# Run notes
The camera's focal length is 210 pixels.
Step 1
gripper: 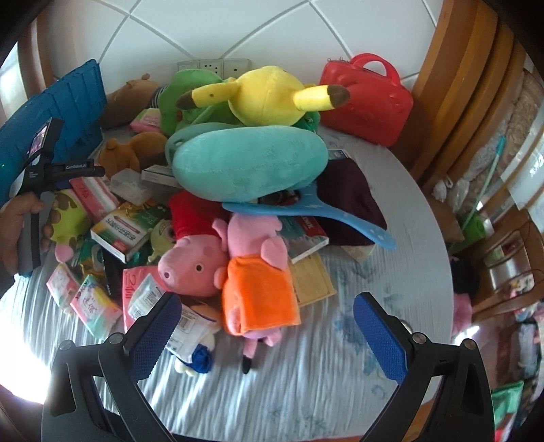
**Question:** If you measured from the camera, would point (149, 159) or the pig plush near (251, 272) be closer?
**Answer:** The pig plush near (251, 272)

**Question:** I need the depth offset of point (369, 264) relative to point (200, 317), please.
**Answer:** 14.5 centimeters

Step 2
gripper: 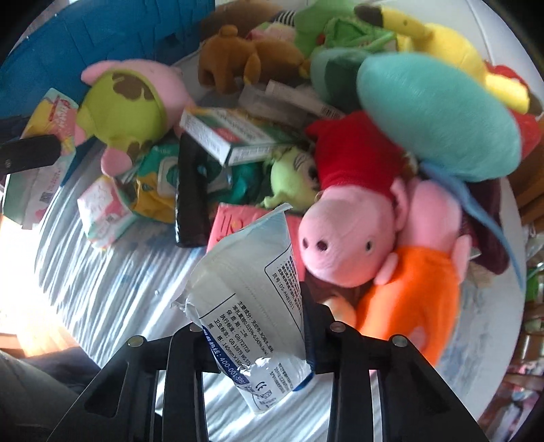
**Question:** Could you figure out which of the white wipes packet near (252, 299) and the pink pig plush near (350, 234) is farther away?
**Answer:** The pink pig plush

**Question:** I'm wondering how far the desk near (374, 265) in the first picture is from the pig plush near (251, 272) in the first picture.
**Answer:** 26.5 centimeters

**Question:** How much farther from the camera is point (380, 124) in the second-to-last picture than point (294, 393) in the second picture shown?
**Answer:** 35.4 centimeters

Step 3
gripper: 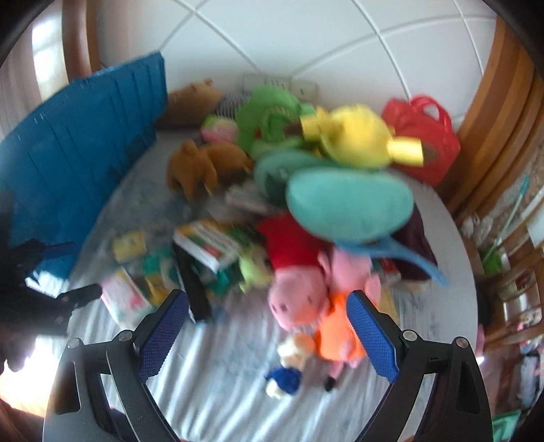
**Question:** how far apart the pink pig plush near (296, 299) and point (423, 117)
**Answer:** 66.2 centimeters

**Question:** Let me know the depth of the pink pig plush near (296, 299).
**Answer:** 26.5 centimeters

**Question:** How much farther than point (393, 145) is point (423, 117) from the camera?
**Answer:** 15.1 centimeters

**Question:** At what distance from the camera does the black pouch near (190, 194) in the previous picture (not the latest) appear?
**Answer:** 20.6 centimeters

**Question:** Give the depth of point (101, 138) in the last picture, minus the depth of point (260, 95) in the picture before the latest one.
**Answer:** 5.3 centimeters

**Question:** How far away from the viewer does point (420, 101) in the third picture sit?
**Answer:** 44.8 centimeters

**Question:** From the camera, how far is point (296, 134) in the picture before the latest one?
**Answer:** 24.8 centimeters

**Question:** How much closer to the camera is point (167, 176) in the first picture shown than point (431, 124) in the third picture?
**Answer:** 9.1 centimeters

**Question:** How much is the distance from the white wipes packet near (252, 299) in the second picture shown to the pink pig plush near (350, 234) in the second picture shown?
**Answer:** 9.3 centimeters

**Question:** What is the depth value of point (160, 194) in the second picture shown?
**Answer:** 22.3 centimeters

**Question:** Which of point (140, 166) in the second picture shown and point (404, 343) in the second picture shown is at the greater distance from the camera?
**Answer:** Point (140, 166) in the second picture shown

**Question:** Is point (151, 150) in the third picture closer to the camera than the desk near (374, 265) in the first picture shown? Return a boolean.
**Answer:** False

